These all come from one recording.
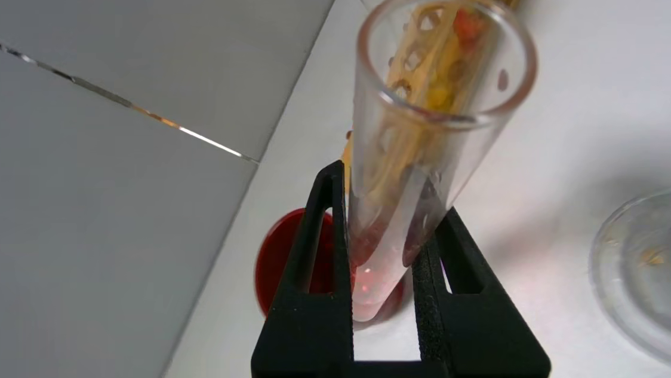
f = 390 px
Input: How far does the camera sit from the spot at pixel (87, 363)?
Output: 37.6 centimeters.
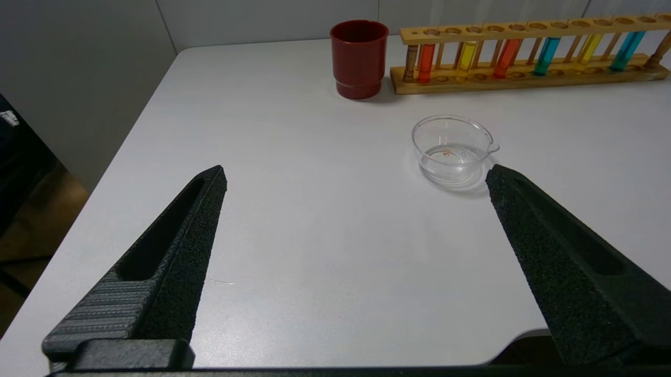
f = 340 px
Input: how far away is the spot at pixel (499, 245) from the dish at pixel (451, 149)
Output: 13.8 centimeters.
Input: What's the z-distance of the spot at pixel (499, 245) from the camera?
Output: 32.0 centimeters.
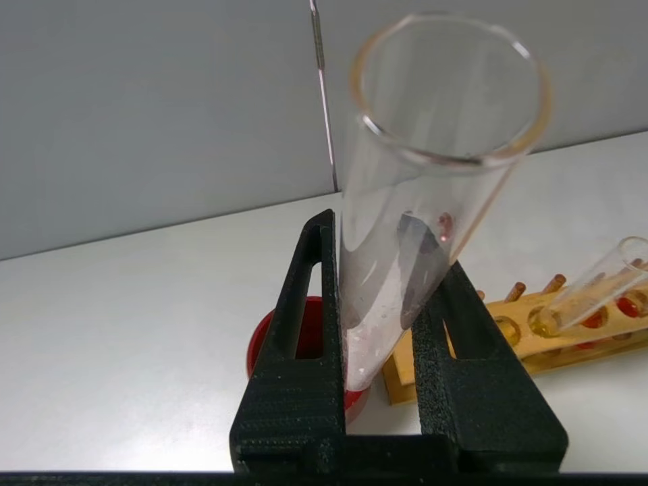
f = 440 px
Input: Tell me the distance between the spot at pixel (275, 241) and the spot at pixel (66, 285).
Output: 21.2 centimeters.
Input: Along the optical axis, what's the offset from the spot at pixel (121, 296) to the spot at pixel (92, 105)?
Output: -9.8 centimeters.
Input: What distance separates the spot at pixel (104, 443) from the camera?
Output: 35.1 centimeters.
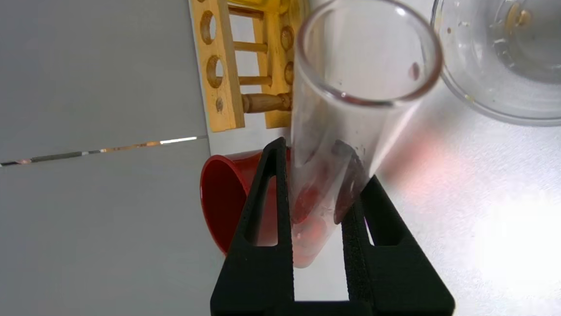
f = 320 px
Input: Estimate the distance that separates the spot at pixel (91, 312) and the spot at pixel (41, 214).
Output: 12.6 centimeters.
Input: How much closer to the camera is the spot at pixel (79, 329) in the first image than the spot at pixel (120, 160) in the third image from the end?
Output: 7.5 centimeters.
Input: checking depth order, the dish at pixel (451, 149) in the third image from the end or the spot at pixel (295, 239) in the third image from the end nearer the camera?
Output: The spot at pixel (295, 239) in the third image from the end.
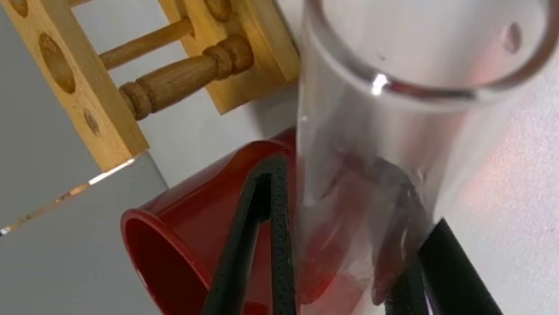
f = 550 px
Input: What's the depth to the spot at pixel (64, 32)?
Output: 18.4 centimeters.
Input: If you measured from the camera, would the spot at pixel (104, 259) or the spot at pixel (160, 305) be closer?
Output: The spot at pixel (160, 305).
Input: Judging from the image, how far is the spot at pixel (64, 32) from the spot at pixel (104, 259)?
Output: 24.4 centimeters.
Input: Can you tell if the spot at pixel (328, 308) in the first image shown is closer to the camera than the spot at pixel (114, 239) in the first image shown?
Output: Yes.
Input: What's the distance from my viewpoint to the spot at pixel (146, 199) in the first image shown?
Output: 36.7 centimeters.
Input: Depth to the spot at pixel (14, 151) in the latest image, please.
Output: 37.1 centimeters.
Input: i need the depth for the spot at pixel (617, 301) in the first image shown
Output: 22.3 centimeters.
